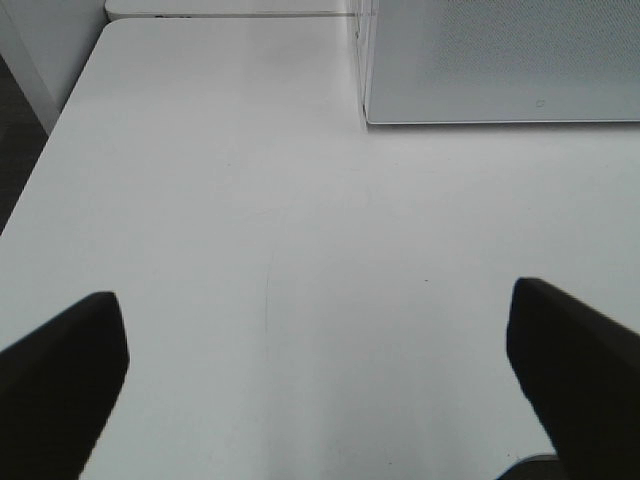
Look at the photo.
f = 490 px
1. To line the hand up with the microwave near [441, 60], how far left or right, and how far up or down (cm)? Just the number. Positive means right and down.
12.0, -4.6
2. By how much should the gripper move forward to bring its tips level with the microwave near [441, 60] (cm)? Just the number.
38.1
